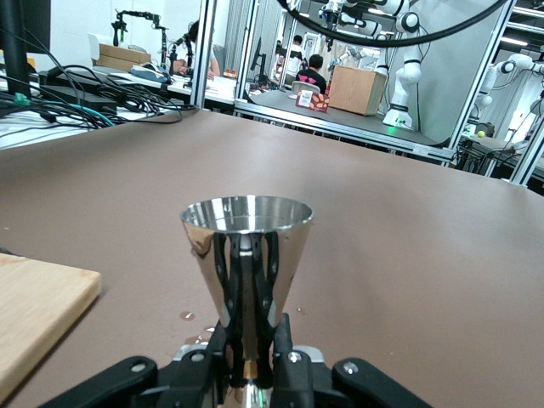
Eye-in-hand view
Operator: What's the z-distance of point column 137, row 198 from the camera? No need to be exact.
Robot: Around 424 mm
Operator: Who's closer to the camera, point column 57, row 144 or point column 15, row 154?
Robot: Point column 15, row 154
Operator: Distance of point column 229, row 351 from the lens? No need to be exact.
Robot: Around 125 mm
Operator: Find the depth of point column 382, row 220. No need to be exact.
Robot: Around 534 mm
